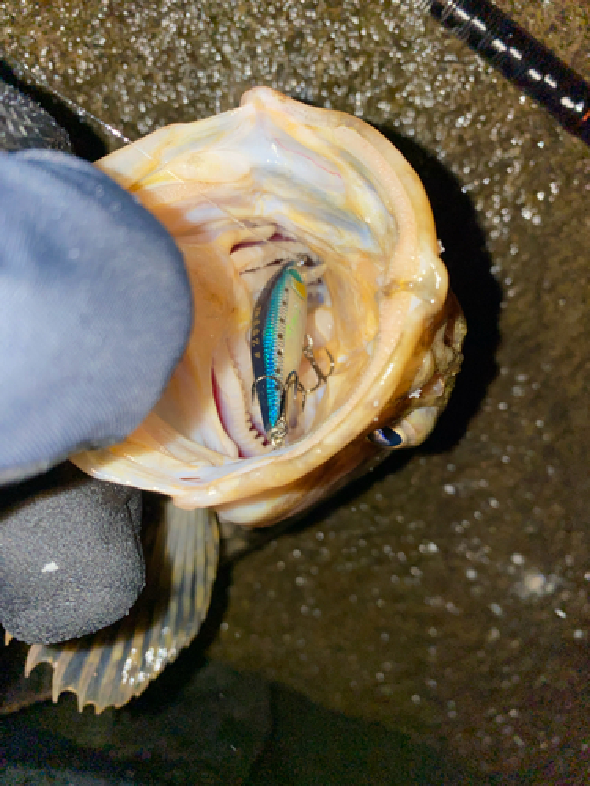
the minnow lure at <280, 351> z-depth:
6.5 inches.
